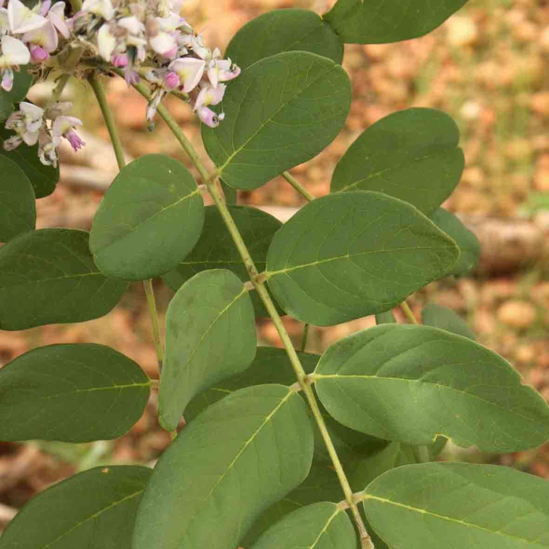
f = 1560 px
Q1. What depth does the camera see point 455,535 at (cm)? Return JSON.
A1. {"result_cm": 38.8}

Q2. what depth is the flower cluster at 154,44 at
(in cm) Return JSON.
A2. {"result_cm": 37.5}

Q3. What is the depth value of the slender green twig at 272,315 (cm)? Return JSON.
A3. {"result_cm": 41.3}

